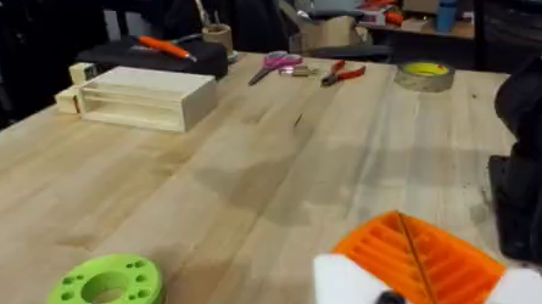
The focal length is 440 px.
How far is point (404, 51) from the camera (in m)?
2.003
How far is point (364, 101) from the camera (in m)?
0.760
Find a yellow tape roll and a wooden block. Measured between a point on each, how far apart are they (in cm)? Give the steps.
Yellow tape roll: pixel (422, 76), depth ≈ 79.7 cm
Wooden block: pixel (145, 99), depth ≈ 66.3 cm
Gap across the image ≈ 45.8 cm
Depth gap = 79.7 - 66.3 = 13.4 cm
Total distance = √(gap across the image² + depth gap²) = √(45.8² + 13.4²) = 47.7 cm
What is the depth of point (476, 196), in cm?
51.2
